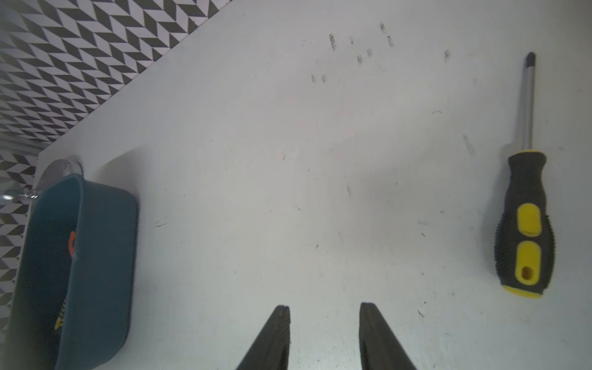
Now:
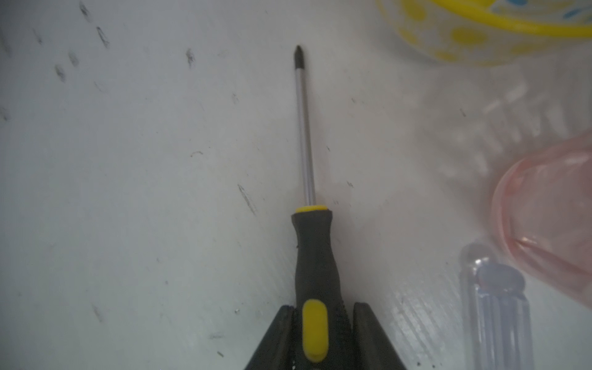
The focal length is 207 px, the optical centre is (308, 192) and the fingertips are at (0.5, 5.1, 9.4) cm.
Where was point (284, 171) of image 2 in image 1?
[503, 131]
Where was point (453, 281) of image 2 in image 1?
out of view
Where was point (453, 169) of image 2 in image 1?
out of view
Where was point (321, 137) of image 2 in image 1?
[540, 113]
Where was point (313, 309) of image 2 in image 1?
[528, 209]
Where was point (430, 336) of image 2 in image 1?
out of view
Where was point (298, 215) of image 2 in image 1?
[517, 155]
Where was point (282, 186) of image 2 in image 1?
[499, 141]
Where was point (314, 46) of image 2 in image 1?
[547, 51]
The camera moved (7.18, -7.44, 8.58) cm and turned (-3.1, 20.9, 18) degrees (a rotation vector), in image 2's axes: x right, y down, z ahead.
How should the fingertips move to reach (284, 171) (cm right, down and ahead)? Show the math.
Match in image 1: (503, 131)
Lens distortion: small
Corrected for the turn = (503, 131) rotated by (3.1, -20.9, -18) degrees = (374, 96)
Parallax in x = 374 - 284 = 90 px
Pixels from centre = 374 - 308 = 66 px
Depth = (focal length * move right - pixels from centre * move ahead) / parallax = (207 * 7.18 - 66 * 8.58) / 90 = (1486.26 - 566.28) / 90 = 919.98 / 90 = 10.2 cm
Right of the camera = (x - centre x) * depth / focal length = (284 - 308) * 10.2 / 207 = -1.2 cm
Down from the camera = (y - centre y) * depth / focal length = (171 - 192) * 10.2 / 207 = -1.0 cm
Offset = (right, down, depth) - fingertips = (-1.2, -1.0, 10.2) - (0.5, 5.1, 9.4) = (-1.7, -6.1, 0.8) cm
Between the fingers? no
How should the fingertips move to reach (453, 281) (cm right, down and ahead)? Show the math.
Match in image 1: out of view, so can't triangulate
Estimated depth ~ 8.9 cm
Right of the camera ~ 6.2 cm
Down from the camera ~ 3.6 cm
Offset = (right, down, depth) - fingertips = (6.2, 3.6, 8.9) - (0.5, 5.1, 9.4) = (5.7, -1.5, -0.5) cm
Between the fingers? no
